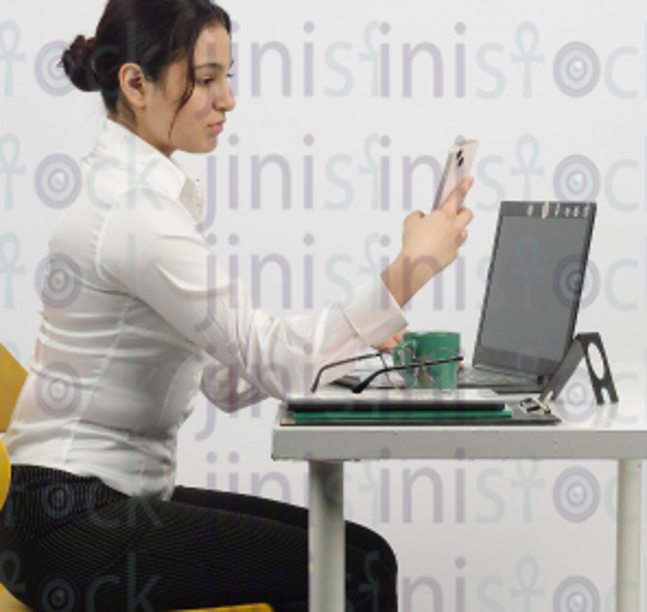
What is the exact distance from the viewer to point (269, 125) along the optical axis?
11.0 feet

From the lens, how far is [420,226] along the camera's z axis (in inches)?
81.4

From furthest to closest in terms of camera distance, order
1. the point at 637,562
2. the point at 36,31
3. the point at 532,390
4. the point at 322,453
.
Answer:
the point at 36,31 > the point at 637,562 > the point at 532,390 > the point at 322,453

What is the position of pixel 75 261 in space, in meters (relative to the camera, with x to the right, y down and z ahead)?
(-0.31, -0.06, 2.11)

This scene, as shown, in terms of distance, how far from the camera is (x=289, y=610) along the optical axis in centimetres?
207

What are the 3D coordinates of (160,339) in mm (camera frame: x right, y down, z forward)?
(-207, 43, 2150)

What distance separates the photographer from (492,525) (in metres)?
3.28

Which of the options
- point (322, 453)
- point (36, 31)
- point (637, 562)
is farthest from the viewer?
point (36, 31)

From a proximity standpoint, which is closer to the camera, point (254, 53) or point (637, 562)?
point (637, 562)

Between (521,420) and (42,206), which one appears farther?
(42,206)

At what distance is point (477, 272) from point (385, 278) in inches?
51.2

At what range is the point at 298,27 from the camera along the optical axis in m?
3.33

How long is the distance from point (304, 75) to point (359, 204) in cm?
27

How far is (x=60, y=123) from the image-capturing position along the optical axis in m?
3.32

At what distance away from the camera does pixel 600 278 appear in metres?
3.37

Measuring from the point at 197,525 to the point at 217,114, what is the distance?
55 centimetres

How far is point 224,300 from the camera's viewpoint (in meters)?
2.02

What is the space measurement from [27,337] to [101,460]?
122 centimetres

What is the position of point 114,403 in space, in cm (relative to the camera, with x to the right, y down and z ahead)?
(-26, 12, 213)

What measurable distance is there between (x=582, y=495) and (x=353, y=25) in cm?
103

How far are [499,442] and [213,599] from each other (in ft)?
1.59

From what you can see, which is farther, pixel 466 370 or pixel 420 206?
pixel 420 206

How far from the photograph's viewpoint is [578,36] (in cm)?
336
